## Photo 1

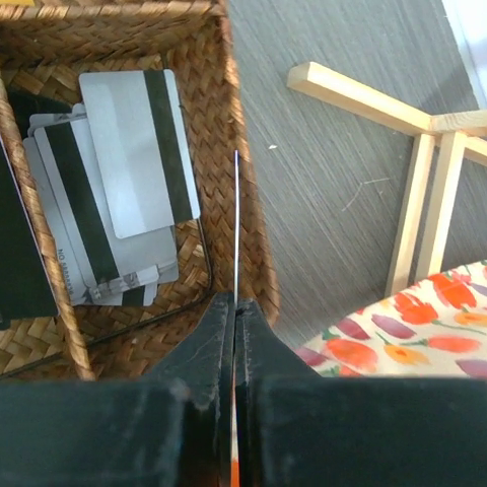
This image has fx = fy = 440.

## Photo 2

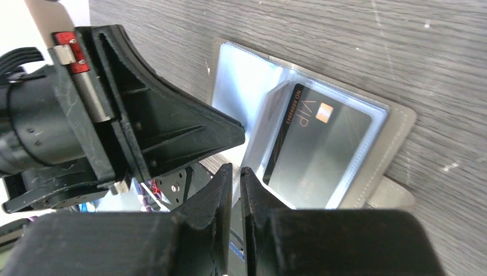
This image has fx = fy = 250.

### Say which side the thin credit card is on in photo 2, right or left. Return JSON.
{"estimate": "right"}

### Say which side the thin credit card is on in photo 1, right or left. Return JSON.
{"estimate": "left"}

